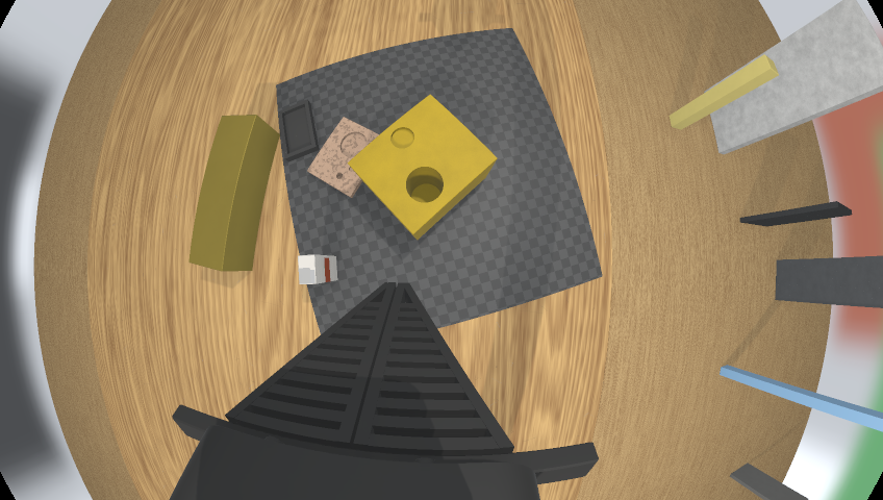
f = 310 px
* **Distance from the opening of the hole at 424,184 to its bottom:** 7.2 centimetres
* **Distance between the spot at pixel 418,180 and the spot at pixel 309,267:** 15.9 centimetres
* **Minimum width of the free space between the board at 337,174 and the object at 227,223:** 6.4 centimetres
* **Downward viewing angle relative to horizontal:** 87°
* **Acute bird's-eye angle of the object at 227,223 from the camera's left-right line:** 81°
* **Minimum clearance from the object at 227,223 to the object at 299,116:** 0.7 centimetres
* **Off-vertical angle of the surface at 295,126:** 90°
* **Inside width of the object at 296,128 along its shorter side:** 3.8 centimetres
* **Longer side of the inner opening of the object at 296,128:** 7.0 centimetres
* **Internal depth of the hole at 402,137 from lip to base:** 0.5 centimetres
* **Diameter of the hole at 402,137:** 2.6 centimetres
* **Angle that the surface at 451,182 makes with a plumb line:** 90°
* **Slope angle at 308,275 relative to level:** 0°
